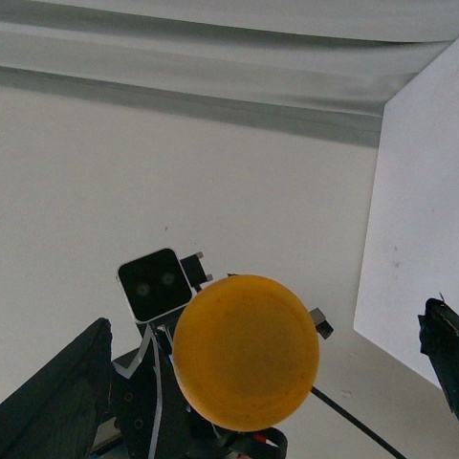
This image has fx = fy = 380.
Tell the distance of the fingers tips to the yellow button. Answer: Roughly 1.0cm
